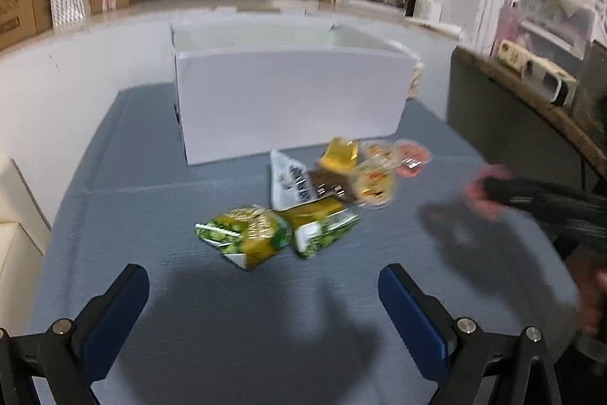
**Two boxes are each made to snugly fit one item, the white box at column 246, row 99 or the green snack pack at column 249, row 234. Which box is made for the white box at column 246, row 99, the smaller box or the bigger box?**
the bigger box

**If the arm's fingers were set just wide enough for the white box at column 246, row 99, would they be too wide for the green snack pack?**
yes

